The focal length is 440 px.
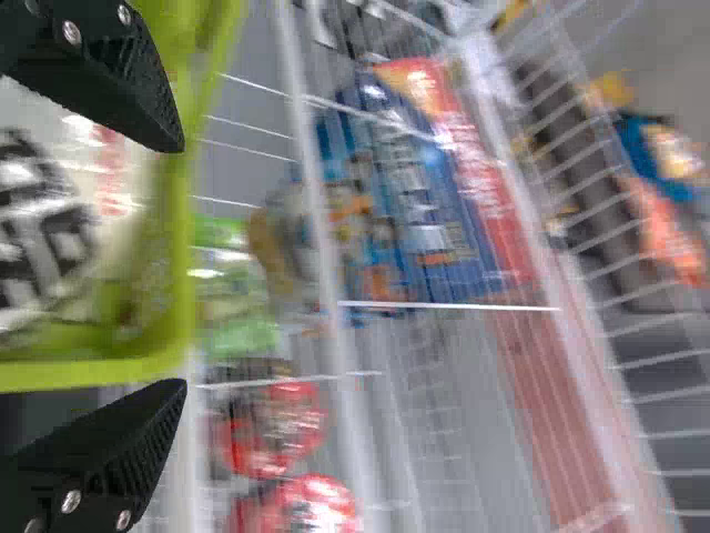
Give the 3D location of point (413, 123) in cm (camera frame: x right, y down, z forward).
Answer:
(5.5, -14.5, 45.1)

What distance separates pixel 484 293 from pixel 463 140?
16.4 cm

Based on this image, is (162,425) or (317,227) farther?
(317,227)

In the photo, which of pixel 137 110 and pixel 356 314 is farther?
pixel 356 314

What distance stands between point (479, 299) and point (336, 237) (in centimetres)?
16.0

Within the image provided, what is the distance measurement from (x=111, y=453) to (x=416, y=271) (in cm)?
32.7

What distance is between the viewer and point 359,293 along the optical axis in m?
0.45

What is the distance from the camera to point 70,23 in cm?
9.6

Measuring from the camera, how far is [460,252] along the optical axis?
0.42 metres

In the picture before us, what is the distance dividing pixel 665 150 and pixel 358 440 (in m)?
1.45

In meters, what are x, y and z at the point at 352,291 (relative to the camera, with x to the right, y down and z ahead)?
(-0.008, 0.028, 0.451)

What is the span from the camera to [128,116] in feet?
0.42

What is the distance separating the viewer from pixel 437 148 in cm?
44.6

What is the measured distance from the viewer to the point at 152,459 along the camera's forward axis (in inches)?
5.60

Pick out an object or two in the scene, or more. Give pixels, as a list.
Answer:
- white bag [51, 233]

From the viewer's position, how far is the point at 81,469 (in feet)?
0.36

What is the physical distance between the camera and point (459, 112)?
0.47m

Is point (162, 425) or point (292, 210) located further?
point (292, 210)
